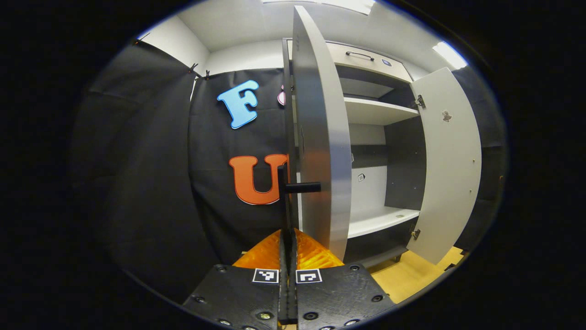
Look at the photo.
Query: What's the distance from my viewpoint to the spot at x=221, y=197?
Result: 748 millimetres
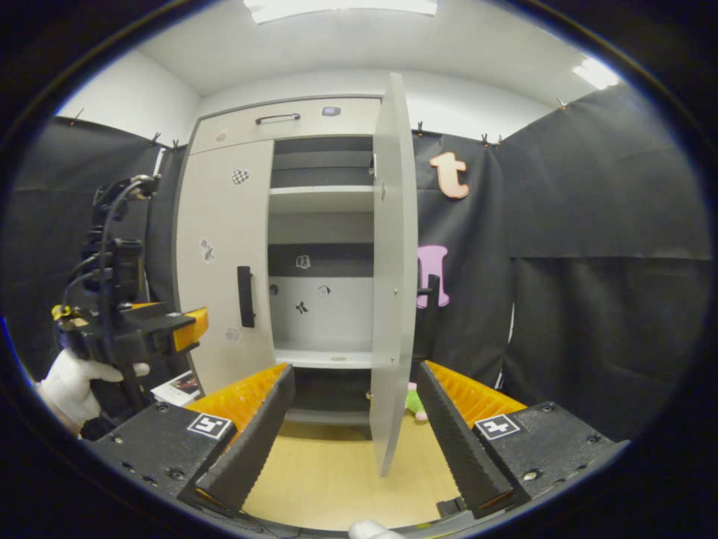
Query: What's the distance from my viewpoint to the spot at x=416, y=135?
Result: 1070 millimetres
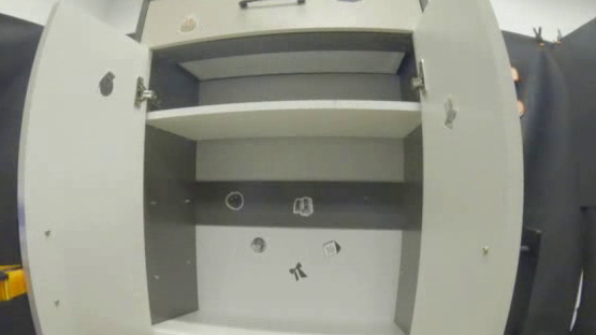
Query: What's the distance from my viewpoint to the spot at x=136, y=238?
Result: 549 millimetres
